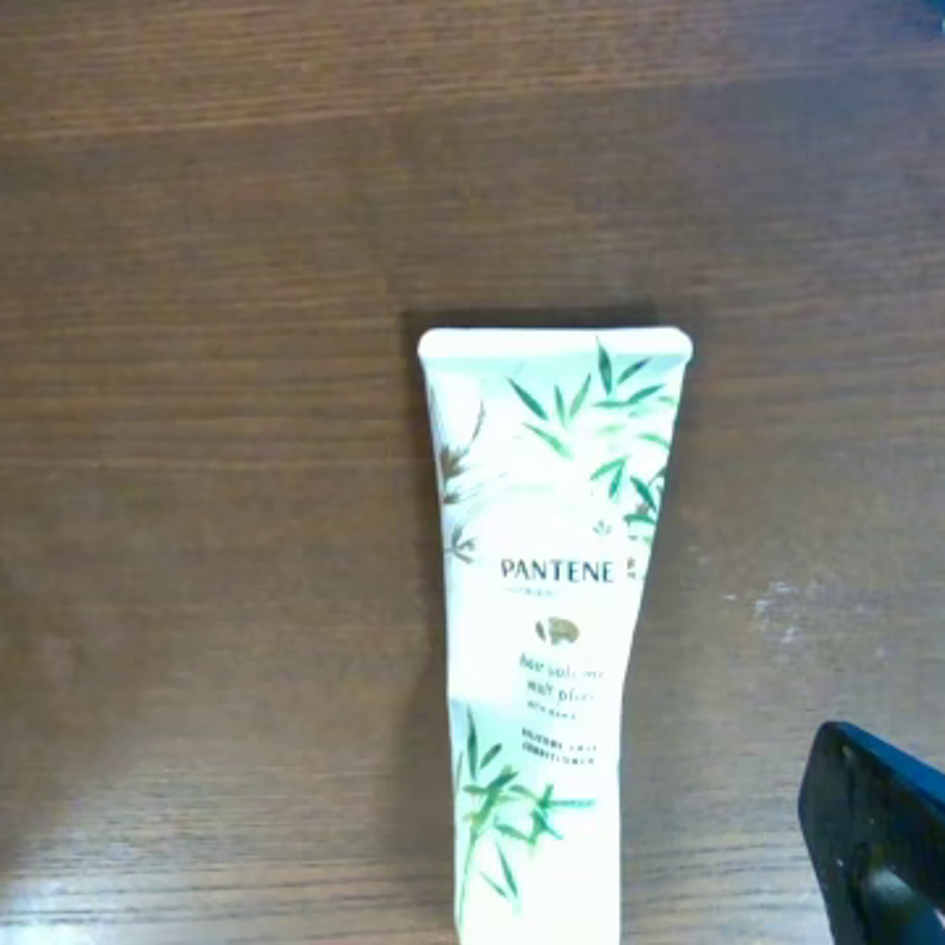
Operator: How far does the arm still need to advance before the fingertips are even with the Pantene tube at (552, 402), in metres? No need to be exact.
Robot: 0.15 m
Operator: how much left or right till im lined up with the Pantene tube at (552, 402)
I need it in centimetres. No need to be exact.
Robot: Right by 5 cm
